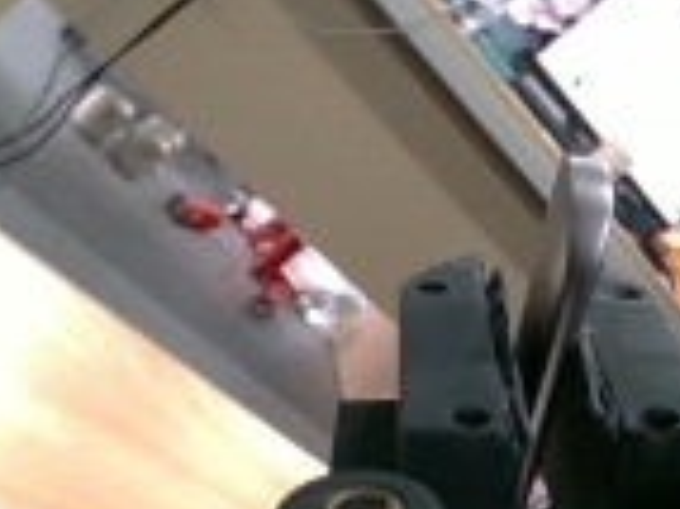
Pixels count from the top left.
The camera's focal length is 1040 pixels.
| sensor-to-pixel [563, 116] distance | 2.1 m |
| range to pixel [254, 102] | 1.6 m |
| distance from camera to pixel [197, 473] | 0.4 m |
| pixel [340, 240] z-depth | 1.8 m |
| camera-to-pixel [140, 116] distance | 2.3 m |
| pixel [625, 126] depth | 2.1 m |
